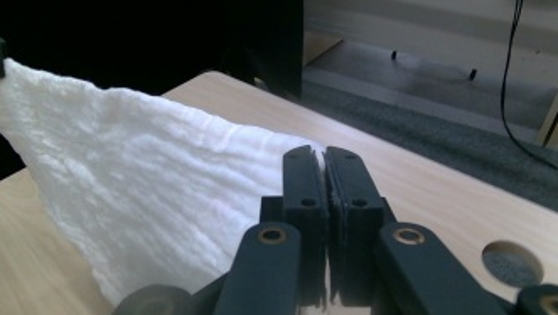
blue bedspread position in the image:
No blue bedspread in this image.
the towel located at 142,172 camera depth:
0.2m.
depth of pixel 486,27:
1.3m.
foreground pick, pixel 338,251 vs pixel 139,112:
Pixel 338,251.
